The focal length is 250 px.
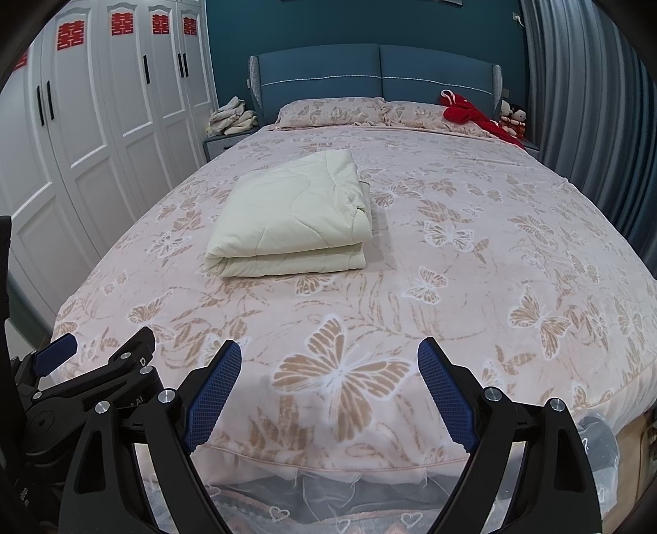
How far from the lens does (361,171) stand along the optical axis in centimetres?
72.7

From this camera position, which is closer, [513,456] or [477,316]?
[513,456]

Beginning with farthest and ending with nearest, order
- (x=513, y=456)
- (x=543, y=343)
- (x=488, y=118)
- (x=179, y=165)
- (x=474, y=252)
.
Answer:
(x=179, y=165) > (x=488, y=118) > (x=474, y=252) > (x=543, y=343) > (x=513, y=456)

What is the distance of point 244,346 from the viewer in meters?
0.302

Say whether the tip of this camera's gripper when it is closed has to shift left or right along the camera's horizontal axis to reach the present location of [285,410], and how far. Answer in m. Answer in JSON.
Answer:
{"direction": "left", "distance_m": 0.049}

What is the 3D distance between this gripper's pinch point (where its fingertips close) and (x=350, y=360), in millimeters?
168

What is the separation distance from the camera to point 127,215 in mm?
1070

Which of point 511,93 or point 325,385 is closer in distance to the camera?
point 325,385

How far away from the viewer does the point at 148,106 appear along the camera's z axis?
101.0cm

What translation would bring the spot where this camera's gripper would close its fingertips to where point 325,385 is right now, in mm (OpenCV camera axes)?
(-6, 84, 135)

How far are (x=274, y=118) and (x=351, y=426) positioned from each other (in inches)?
78.77

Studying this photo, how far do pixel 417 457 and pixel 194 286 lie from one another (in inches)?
16.25

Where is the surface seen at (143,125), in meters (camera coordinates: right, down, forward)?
(-1.132, -0.914, 1.031)

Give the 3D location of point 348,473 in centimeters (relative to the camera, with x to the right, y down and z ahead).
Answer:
(1.8, 19.6, 19.6)

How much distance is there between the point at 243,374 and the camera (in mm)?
275

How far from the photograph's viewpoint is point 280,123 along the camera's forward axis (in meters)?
1.365

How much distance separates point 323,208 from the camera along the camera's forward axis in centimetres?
35.8

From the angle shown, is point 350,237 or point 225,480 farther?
point 350,237

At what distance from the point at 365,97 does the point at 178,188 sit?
4.319 feet

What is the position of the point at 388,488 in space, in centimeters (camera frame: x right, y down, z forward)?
(5.8, 21.1, 18.2)

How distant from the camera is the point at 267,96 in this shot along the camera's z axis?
1535 millimetres

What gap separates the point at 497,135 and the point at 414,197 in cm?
129.0

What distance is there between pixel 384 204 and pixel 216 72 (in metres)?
2.216

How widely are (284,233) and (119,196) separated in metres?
1.312

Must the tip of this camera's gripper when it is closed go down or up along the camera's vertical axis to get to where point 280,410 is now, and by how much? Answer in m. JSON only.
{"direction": "down", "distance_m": 0.109}

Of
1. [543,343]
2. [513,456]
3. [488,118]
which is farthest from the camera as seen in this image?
[488,118]

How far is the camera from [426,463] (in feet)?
0.631
